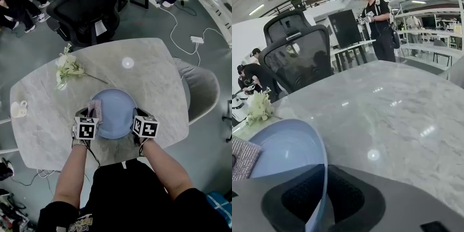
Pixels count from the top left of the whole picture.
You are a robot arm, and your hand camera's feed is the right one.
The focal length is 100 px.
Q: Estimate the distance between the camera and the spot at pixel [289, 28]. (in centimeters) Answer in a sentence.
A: The spot at pixel [289, 28] sits 40.1 centimetres from the camera.
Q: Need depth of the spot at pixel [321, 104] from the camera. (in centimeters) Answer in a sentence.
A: The camera's distance to the spot at pixel [321, 104] comes out to 25.6 centimetres.
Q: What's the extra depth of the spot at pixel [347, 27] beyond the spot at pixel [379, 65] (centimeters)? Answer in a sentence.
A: The depth gap between the spot at pixel [379, 65] and the farther spot at pixel [347, 27] is 70.7 centimetres.
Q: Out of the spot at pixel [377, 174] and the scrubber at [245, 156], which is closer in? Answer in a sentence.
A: Between the spot at pixel [377, 174] and the scrubber at [245, 156], the one more in the foreground is the spot at pixel [377, 174].
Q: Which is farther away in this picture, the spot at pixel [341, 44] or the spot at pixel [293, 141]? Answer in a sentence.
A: Between the spot at pixel [341, 44] and the spot at pixel [293, 141], the more distant from the lens is the spot at pixel [341, 44].
